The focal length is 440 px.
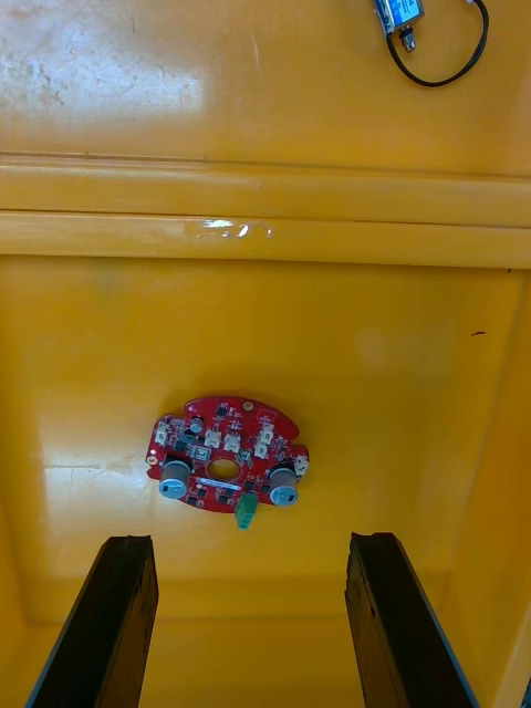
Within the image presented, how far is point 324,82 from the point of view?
7.73 inches

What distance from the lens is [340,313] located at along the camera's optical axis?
235 mm

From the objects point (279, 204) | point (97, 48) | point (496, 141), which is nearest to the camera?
point (279, 204)

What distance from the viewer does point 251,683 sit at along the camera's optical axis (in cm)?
28.5

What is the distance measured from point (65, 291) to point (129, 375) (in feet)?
0.183

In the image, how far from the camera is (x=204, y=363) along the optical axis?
0.793ft

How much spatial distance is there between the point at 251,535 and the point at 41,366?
0.559 feet

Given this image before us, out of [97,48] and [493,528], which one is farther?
[493,528]

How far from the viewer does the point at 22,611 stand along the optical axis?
0.298 metres

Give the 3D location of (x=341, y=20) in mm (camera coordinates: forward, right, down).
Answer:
(188, 38, -141)

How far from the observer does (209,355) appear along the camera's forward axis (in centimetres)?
24.0

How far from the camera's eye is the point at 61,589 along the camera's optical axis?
297mm

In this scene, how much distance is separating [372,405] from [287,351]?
0.206ft

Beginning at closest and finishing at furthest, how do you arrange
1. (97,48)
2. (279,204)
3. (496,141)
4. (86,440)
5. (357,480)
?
1. (279,204)
2. (97,48)
3. (496,141)
4. (86,440)
5. (357,480)

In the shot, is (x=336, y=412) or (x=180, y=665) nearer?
(x=336, y=412)

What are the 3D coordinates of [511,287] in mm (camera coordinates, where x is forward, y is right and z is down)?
(235, 140, -31)

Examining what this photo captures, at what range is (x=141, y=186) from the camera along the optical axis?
147 millimetres

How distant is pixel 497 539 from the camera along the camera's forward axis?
10.23 inches

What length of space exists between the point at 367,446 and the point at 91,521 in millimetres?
182

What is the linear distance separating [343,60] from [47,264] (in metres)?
0.171

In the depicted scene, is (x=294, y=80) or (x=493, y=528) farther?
(x=493, y=528)

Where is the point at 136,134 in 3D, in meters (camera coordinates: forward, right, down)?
(0.200, -0.055, -0.097)

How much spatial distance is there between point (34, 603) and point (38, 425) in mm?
146
